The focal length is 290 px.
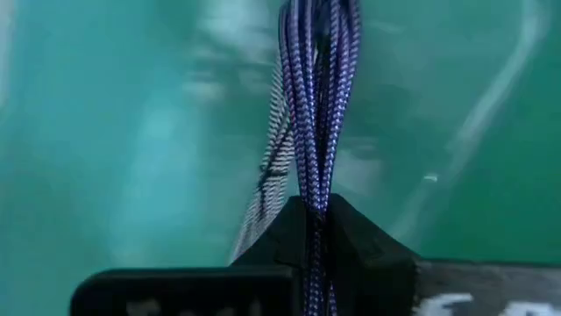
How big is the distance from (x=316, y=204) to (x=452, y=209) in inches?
3.66

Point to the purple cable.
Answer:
(317, 104)

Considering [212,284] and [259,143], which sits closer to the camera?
[212,284]

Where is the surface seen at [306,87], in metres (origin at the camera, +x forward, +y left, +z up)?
(0.090, -0.007, 0.022)

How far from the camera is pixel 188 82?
14.8 centimetres

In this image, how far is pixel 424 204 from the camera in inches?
5.84

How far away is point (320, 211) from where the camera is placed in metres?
0.091

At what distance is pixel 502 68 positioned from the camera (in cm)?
12.7

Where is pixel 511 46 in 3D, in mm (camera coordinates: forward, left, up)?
(125, -100, 50)

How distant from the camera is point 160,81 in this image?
14.9 cm

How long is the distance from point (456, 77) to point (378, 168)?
2.19 inches

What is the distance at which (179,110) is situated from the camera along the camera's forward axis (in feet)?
0.499

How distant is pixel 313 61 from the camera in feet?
0.292

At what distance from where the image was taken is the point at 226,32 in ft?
0.453

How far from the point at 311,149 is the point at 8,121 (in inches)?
7.37

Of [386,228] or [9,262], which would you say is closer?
[386,228]

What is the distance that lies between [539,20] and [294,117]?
120 millimetres

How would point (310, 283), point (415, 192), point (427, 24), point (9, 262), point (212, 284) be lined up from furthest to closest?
point (9, 262), point (415, 192), point (427, 24), point (310, 283), point (212, 284)
